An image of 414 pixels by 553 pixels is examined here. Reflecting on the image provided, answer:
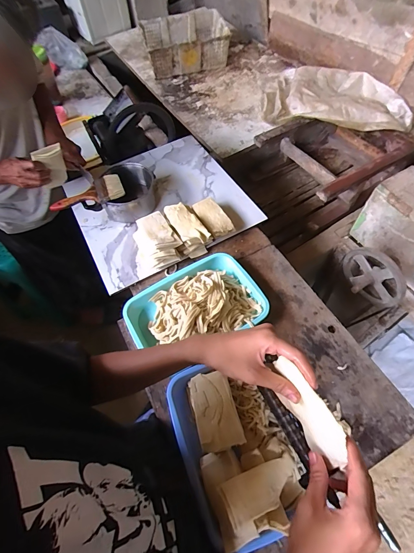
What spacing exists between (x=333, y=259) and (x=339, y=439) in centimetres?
87.2

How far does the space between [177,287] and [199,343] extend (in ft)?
1.235

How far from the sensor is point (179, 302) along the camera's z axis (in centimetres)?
70.4

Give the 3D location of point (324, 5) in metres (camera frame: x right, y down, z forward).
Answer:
(0.590, -1.355, 1.542)

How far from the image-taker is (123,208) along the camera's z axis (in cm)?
86.0

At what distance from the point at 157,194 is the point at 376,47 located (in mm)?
1332

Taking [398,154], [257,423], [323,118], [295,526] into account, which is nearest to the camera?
[295,526]

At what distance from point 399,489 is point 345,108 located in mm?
1576

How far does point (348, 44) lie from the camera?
154.6 centimetres

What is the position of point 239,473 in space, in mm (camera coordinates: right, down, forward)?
(57, 345, 542)

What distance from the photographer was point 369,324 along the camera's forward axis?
111.8cm

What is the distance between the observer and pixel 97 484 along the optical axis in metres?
0.346

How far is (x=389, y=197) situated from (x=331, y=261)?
32.7cm

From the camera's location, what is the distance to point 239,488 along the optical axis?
515 millimetres

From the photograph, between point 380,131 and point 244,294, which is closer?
point 244,294

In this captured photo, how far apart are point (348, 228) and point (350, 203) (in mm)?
276

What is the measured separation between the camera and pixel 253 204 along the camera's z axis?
2.990ft

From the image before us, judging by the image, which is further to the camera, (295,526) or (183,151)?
(183,151)

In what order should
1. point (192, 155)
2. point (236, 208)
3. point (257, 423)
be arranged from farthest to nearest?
point (192, 155) → point (236, 208) → point (257, 423)

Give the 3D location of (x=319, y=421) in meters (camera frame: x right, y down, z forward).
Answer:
(0.132, 0.169, 0.360)

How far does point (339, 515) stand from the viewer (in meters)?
0.301

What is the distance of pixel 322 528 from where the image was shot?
0.299 m

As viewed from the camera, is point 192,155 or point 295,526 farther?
point 192,155
